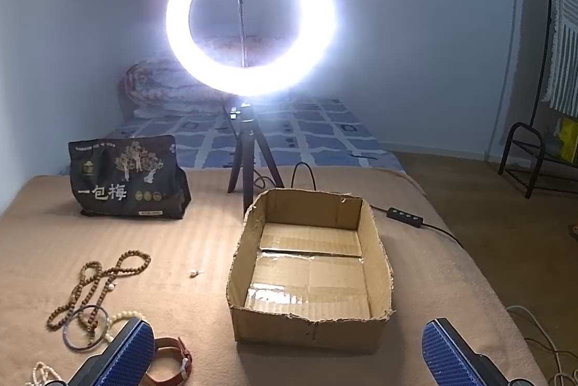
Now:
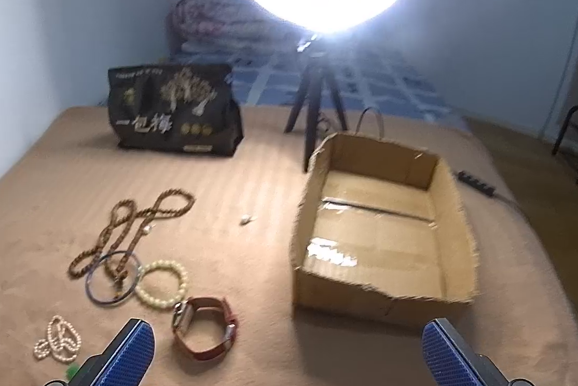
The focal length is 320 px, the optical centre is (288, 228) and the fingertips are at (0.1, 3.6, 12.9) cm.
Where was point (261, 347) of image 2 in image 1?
[212, 376]
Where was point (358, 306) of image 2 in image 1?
[288, 333]
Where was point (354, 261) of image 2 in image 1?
[288, 299]
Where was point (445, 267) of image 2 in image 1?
[370, 295]
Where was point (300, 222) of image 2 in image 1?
[235, 268]
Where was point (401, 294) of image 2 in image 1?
[322, 318]
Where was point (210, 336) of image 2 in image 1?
[169, 370]
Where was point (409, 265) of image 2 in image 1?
[339, 297]
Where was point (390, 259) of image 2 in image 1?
[321, 294]
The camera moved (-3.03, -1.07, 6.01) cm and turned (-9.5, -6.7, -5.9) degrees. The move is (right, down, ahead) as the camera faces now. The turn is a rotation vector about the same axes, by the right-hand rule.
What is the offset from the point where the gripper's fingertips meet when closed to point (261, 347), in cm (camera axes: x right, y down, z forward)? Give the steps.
Match in image 1: (212, 376)
Lens distortion: too large to triangulate
Estimated depth ≈ 26.7 cm
Right of the camera ≈ -2.4 cm
Down from the camera ≈ 10.5 cm
From the fingertips = (right, down, depth) - fingertips = (-2.4, 10.5, 26.7) - (0.1, 3.6, 12.9) = (-2.5, 6.9, 13.8) cm
Between the fingers? no
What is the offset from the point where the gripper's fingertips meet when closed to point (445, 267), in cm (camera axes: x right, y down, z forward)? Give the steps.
Match in image 1: (370, 295)
Lens distortion: too large to triangulate
Estimated depth ≈ 32.3 cm
Right of the camera ≈ 17.4 cm
Down from the camera ≈ 4.4 cm
From the fingertips = (right, down, depth) - fingertips = (17.4, 4.4, 32.3) - (0.1, 3.6, 12.9) = (17.3, 0.8, 19.4) cm
Between the fingers? no
